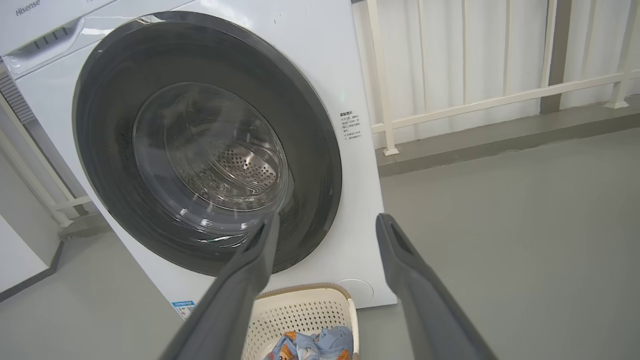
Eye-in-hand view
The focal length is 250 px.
Estimate how far from the lens pixel (140,199) is.
Options: 714 millimeters | 480 millimeters | 323 millimeters
Answer:
480 millimeters
Check whether the distance from the camera to pixel (209,87) exceeds 200 millimeters.
Options: Yes | No
Answer:
Yes
Give me the range from the camera to pixel (310,51).
Options: 200 millimeters | 362 millimeters
Answer:
362 millimeters
Depth reading at pixel (238,123)?
Options: 448 millimeters | 769 millimeters
Answer:
448 millimeters
